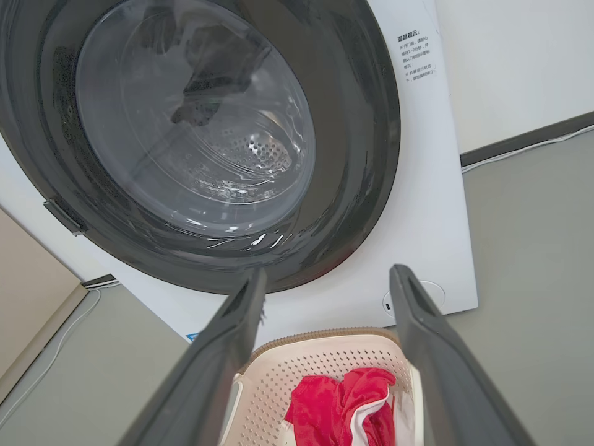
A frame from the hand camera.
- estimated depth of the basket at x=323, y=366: 55.0 cm
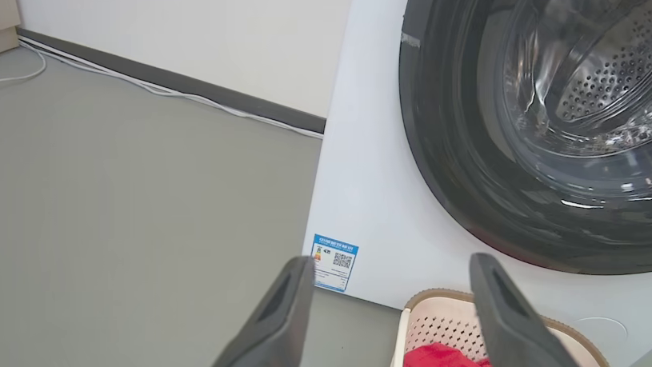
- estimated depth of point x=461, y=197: 48.5 cm
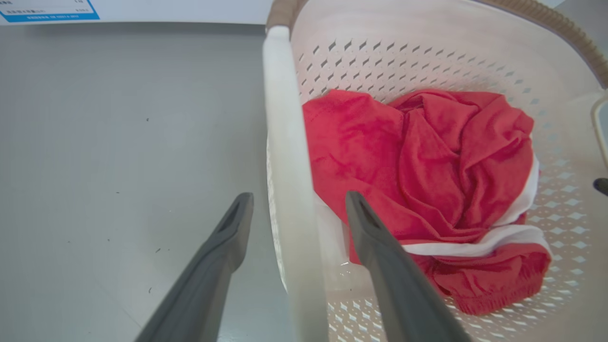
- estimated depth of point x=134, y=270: 20.4 cm
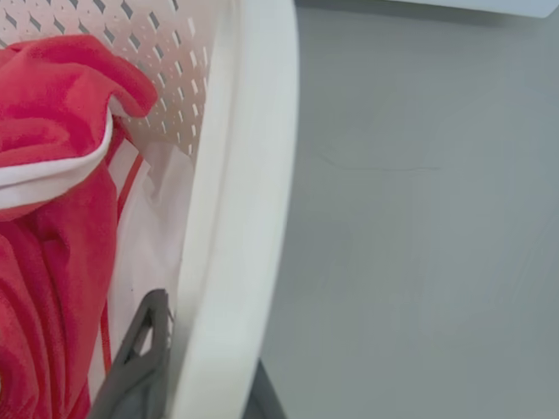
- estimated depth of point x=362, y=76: 28.6 cm
